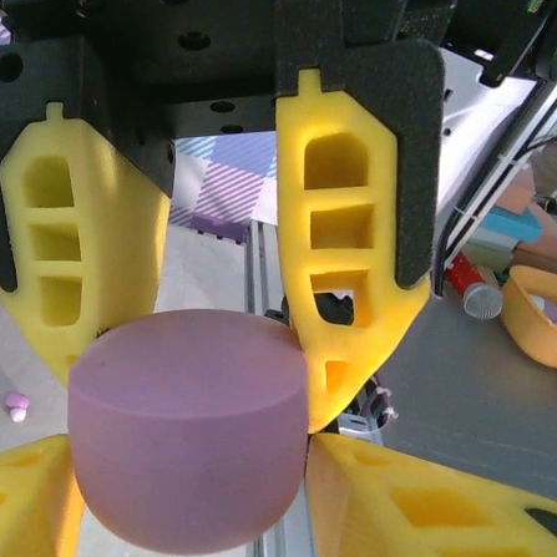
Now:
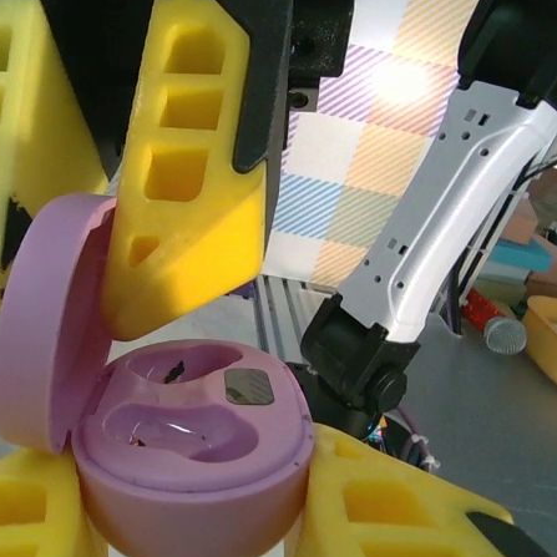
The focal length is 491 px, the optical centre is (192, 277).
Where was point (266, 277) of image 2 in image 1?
[260, 223]
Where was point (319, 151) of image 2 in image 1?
hidden
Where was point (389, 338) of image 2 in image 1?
hidden
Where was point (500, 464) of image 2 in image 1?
[453, 419]
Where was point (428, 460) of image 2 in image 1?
[388, 410]
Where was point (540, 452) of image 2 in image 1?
[492, 412]
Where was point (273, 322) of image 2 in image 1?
[262, 269]
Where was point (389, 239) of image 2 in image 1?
hidden
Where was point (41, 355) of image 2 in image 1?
moved
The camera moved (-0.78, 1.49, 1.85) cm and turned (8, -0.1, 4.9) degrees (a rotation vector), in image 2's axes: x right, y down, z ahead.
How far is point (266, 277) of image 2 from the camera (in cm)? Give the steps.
Same point in image 1: (260, 223)
Lens distortion: small
Without the rotation = (260, 223) rotated by (-8, 0.1, -4.9) degrees = (259, 286)
Disparity in y = 286 - 277 = 9 px, too small to triangulate
Depth ≈ 75.7 cm
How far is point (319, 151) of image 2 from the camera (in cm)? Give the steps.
Same point in image 1: hidden, so can't triangulate
Depth ≈ 67.3 cm
